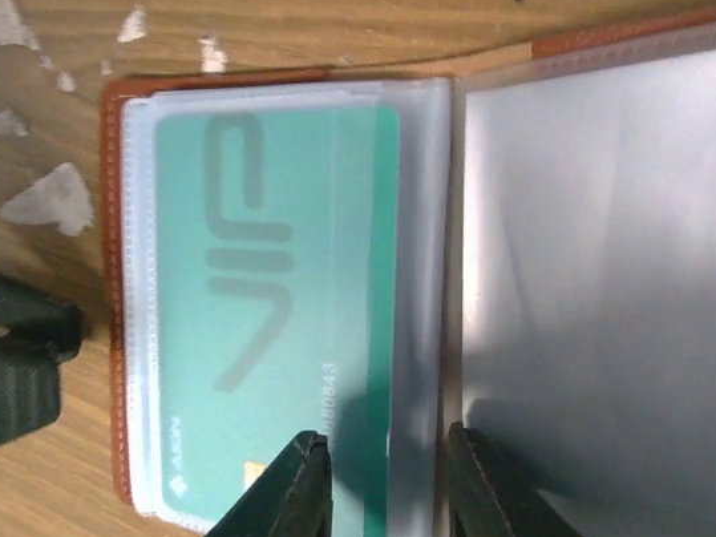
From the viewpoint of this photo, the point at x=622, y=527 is 88 millimeters away.
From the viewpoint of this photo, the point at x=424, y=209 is 94 millimeters away.
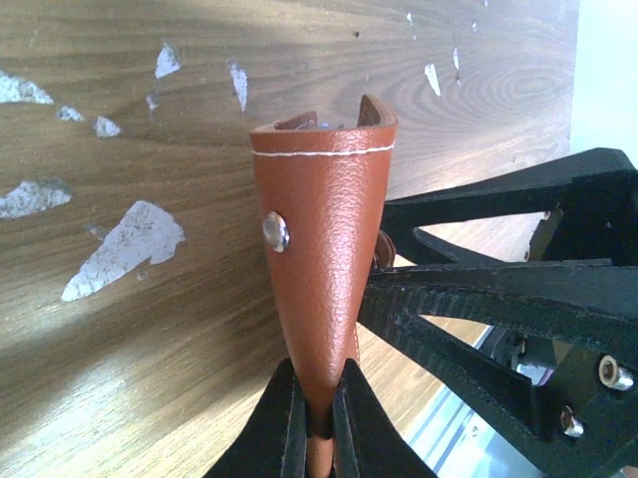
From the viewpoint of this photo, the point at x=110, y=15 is 93 millimeters away.
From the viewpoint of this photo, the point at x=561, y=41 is 429 millimeters away.
